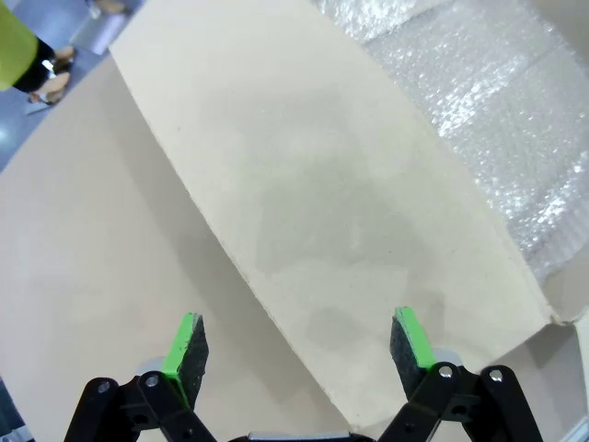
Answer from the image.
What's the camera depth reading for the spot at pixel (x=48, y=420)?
Measured from the camera, the spot at pixel (x=48, y=420) is 10.1 in away.

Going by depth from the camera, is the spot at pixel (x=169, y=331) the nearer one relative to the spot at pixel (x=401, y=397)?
No

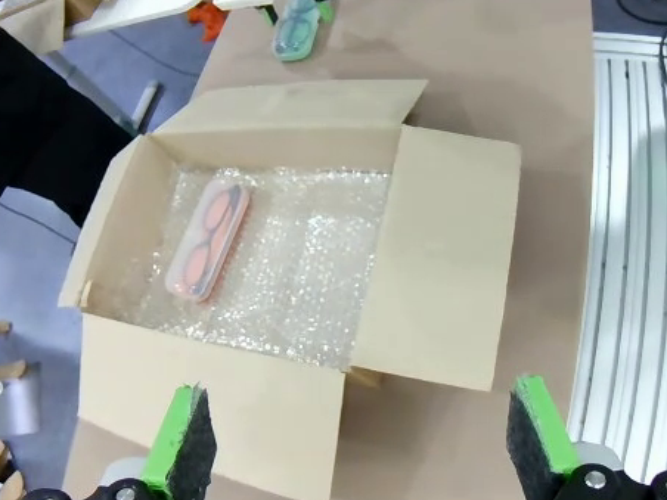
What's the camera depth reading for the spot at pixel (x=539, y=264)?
Measured from the camera, the spot at pixel (x=539, y=264) is 20.8 in away.

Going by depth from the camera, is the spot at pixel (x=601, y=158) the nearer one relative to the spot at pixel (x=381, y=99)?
No

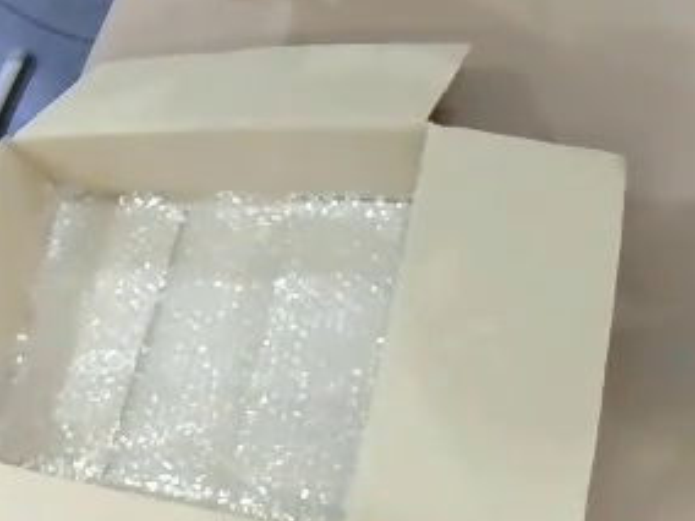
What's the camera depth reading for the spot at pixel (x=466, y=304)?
Measured from the camera, the spot at pixel (x=466, y=304) is 18.9 in away.

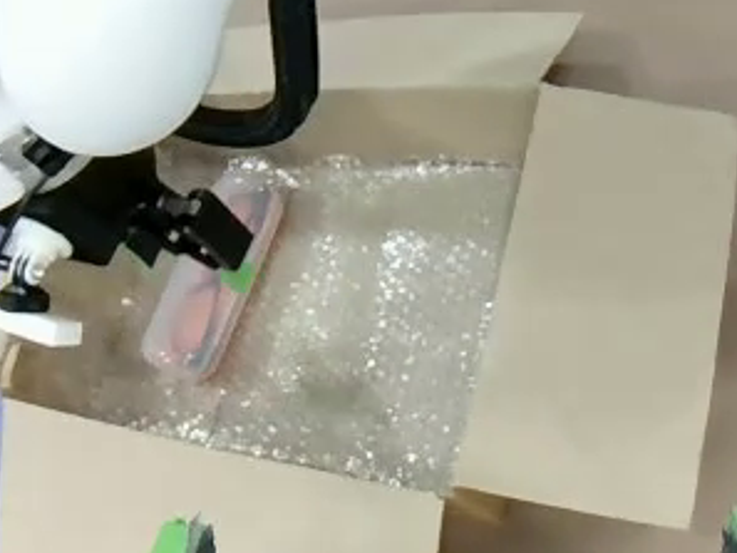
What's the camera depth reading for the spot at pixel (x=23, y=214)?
Measured from the camera, the spot at pixel (x=23, y=214) is 19.4 in away.

